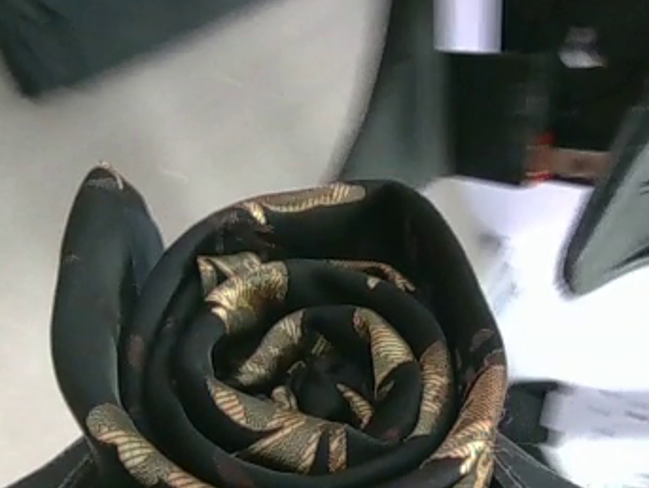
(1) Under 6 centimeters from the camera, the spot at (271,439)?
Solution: no
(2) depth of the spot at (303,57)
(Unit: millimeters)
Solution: 623 millimeters
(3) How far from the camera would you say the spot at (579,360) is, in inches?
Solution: 36 inches
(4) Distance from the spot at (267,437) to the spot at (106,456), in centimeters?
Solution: 2 centimeters
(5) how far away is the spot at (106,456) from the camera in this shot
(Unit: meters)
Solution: 0.09 meters
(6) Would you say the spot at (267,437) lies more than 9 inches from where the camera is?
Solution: no
